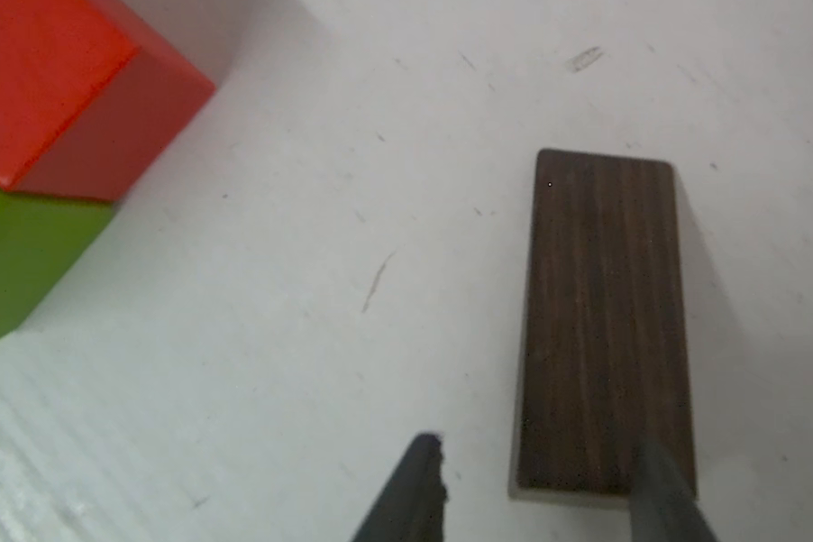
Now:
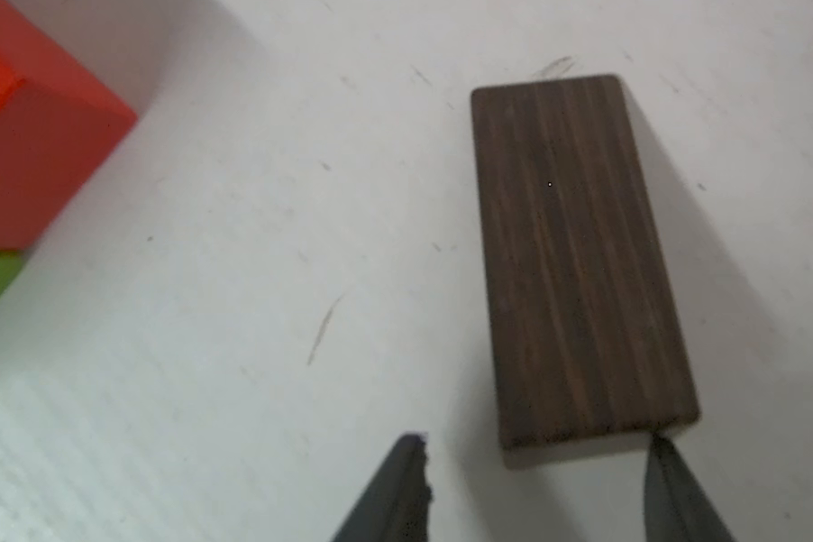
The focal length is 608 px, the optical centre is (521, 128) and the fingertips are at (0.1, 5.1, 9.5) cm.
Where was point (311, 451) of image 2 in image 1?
[364, 387]
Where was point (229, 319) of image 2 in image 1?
[294, 269]
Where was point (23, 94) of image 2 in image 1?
[137, 61]
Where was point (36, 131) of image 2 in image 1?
[141, 95]
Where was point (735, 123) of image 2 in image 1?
[746, 111]
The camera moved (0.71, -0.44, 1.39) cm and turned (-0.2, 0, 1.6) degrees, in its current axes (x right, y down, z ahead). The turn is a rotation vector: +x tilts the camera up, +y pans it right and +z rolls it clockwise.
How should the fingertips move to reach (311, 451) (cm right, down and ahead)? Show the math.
Same point in image 1: (364, 387)
Lens distortion: small
Without the rotation = (364, 387) rotated by (0.2, 0, -1.6) degrees = (371, 389)
Shift in y = 389 − 451 = -62 px
Pixels from centre = 389 − 128 = 261 px
Depth = (focal length × move down − pixels from centre × move ahead) ÷ shift = (608 × (-0.44) − 261 × 1.39) ÷ (-62) = (-267.52 − 362.79) ÷ (-62) = -630.31 ÷ (-62) = 10.2 cm
Right of the camera ≈ -3.5 cm
Down from the camera ≈ 5.1 cm
Offset = (right, down, depth) − fingertips = (-3.5, 5.1, 10.2) − (0.1, 5.1, 9.5) = (-3.6, 0.0, 0.7) cm
Between the fingers? maybe
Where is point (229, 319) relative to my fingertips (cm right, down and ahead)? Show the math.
Same point in image 1: (294, 269)
Lens distortion: small
Without the rotation = (294, 269) rotated by (0.2, 0, -1.6) degrees = (298, 273)
Shift in x = 298 − 229 = 69 px
Pixels from centre = 298 − 521 = -223 px
Depth = (focal length × move right − pixels from centre × move ahead) ÷ shift = (608 × 0.71 − (-223) × 1.39) ÷ 69 = (431.68 − (-309.97)) ÷ 69 = 741.65 ÷ 69 = 10.7 cm
Right of the camera ≈ -5.2 cm
Down from the camera ≈ 3.2 cm
Offset = (right, down, depth) − fingertips = (-5.2, 3.2, 10.7) − (0.1, 5.1, 9.5) = (-5.3, -1.9, 1.2) cm
Between the fingers? no
